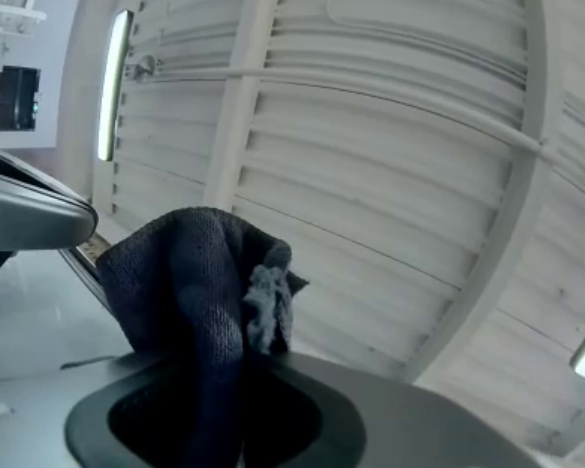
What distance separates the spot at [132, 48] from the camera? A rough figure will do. 131 cm
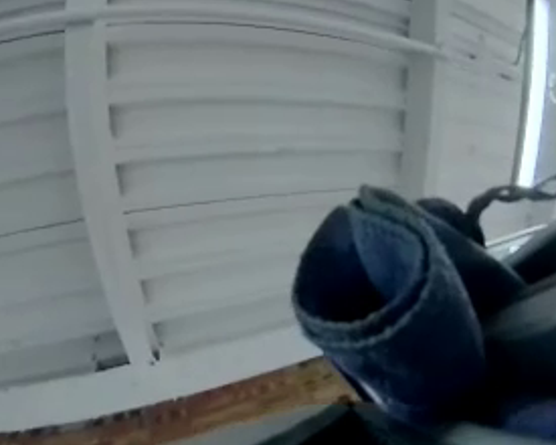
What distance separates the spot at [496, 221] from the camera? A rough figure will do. 192 cm
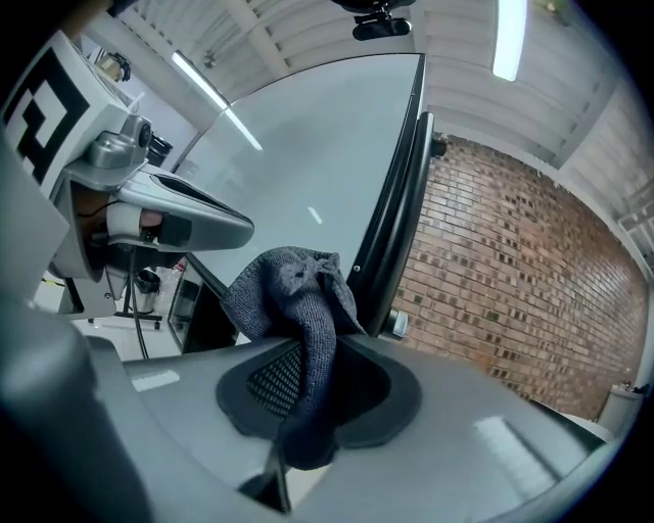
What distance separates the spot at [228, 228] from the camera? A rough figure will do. 10 cm
